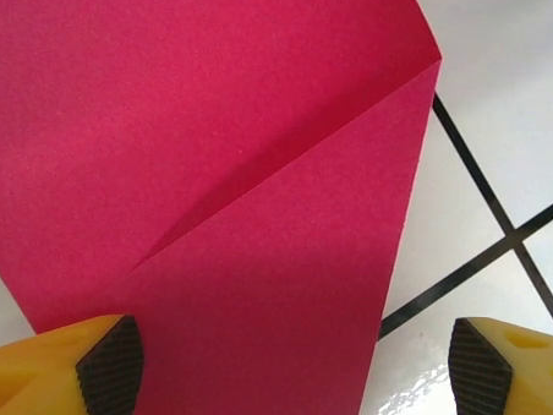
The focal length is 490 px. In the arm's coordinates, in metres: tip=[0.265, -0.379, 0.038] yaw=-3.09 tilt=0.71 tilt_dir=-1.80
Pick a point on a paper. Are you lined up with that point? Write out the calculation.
Paper: pixel (164, 110)
Where the gripper would land, going straight down: (283, 332)
Gap right in the image ~ -0.027 m
Gap up in the image ~ 0.043 m
Image right, in the arm's axes = (cos(yaw), sin(yaw)) = (cos(-3.09), sin(-3.09)) = (-0.999, -0.052)
Image up, in the arm's axes = (-sin(yaw), cos(yaw)) = (0.052, -0.999)
Move = gap right * image right + gap up * image up = -0.027 * (-0.999, -0.052) + 0.043 * (0.052, -0.999) = (0.029, -0.042) m
New position = tip + move = (0.265, -0.379) + (0.029, -0.042) = (0.294, -0.421) m
Length of the move = sqrt(0.029**2 + (-0.042)**2) = 0.051 m
Lined up (within 0.02 m)? 0.051 >= 0.02, so no
